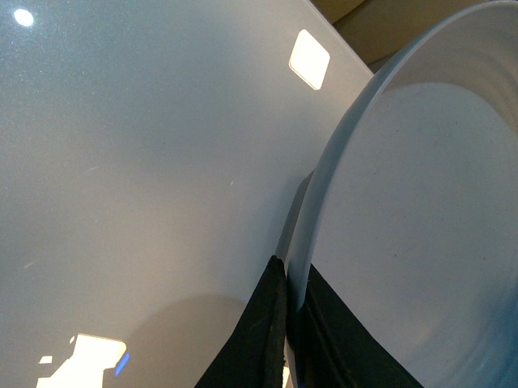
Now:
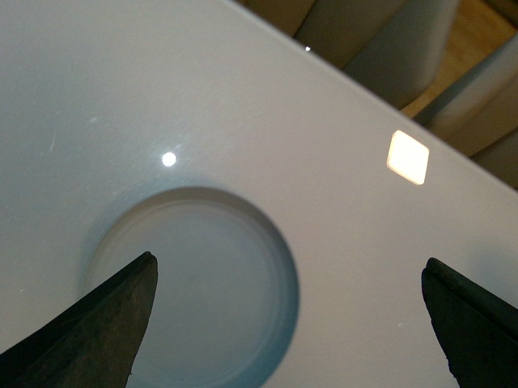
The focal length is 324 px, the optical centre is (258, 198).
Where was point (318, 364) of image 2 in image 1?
[62, 179]
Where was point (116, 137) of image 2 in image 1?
out of view
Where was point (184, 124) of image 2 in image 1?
out of view
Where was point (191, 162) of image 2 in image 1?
out of view
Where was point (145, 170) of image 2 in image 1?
out of view
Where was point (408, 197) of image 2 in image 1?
[224, 22]
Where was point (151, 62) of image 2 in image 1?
out of view
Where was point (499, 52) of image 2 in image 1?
out of view
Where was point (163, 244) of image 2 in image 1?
out of view
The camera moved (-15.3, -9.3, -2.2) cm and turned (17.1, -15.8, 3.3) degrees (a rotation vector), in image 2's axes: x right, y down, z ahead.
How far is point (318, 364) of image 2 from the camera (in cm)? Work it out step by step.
In image 1: (62, 179)
Lens distortion: small
Without the rotation = (62, 179) rotated by (-17.1, 15.8, -3.3) degrees = (167, 282)
Shift in x = 167 - 318 = -151 px
Pixels from centre = 167 - 258 = -91 px
Depth = (focal length × move right - pixels from centre × move ahead) / shift = (324 × (-15.3) - (-91) × (-2.2)) / (-151) = (-4957.2 - 200.2) / (-151) = -5157.4 / (-151) = 34.2 cm
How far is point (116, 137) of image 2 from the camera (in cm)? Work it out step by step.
In image 1: out of view, so can't triangulate
Estimated depth ≈ 33.9 cm
